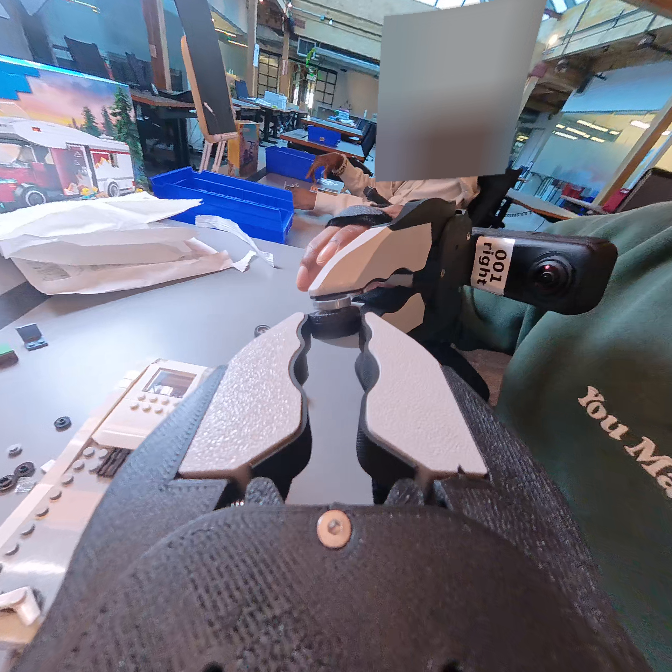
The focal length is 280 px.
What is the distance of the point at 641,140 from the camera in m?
3.870

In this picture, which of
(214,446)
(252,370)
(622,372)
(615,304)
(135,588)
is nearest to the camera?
(135,588)

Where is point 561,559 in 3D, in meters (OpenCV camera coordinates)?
(0.040, 0.039, 0.050)

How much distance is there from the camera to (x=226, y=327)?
39.6cm

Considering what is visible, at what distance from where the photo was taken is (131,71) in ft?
10.571

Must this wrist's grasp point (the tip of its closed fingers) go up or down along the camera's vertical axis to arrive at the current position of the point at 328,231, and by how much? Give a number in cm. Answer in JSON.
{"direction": "up", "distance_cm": 5.9}

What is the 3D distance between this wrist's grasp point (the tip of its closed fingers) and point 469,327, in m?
0.315

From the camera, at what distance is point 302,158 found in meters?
1.378

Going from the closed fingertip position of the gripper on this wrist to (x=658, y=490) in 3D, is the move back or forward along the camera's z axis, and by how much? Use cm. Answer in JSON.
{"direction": "forward", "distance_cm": 3.1}

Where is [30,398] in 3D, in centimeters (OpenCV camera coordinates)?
(-28.2, 5.8, 26.1)

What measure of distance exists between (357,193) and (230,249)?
692mm

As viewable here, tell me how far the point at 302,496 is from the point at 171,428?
21.0 centimetres

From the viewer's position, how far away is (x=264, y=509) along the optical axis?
0.052 metres

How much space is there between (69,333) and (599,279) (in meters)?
0.489

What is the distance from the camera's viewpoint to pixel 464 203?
994 millimetres

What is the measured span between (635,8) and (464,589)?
7640mm

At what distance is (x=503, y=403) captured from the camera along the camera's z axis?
0.957 ft

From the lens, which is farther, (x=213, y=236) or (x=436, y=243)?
(x=213, y=236)

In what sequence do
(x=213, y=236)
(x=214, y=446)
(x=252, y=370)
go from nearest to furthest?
(x=214, y=446), (x=252, y=370), (x=213, y=236)

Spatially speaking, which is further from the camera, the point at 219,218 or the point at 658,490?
the point at 219,218

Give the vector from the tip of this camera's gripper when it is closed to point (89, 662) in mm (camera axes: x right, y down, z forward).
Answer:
(-32, 51, -108)

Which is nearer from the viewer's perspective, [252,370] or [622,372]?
[252,370]

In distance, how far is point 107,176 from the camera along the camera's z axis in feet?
1.618

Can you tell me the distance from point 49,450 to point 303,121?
412.0cm

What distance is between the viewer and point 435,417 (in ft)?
0.250

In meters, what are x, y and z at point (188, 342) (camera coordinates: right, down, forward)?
(-0.187, 0.008, 0.358)

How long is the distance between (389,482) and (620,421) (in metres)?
0.235
